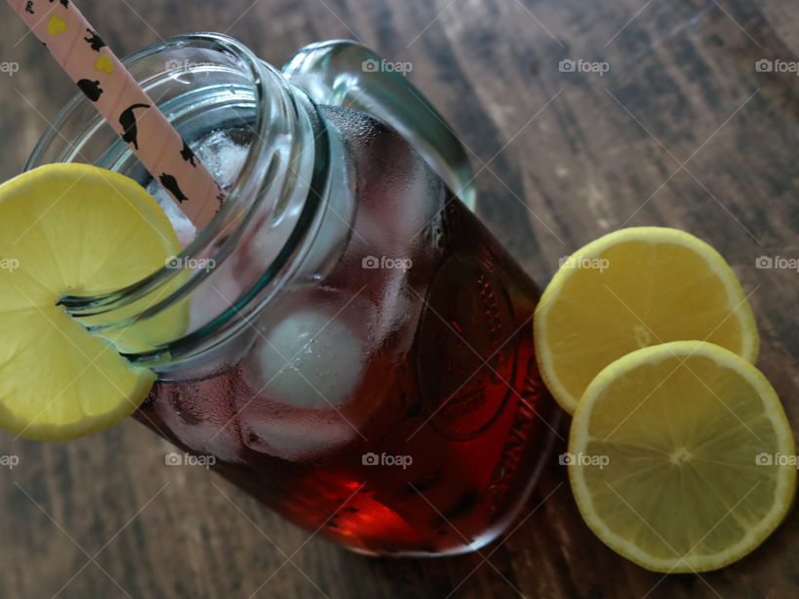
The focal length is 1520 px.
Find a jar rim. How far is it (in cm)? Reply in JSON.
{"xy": [227, 209], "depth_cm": 29.8}
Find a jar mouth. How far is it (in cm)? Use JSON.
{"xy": [230, 212], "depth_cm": 29.8}
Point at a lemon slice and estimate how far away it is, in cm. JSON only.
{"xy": [29, 286], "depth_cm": 30.8}
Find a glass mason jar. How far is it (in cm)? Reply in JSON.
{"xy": [331, 301], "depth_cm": 32.3}
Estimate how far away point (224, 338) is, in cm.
31.3
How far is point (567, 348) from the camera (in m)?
0.381
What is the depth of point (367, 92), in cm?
37.6
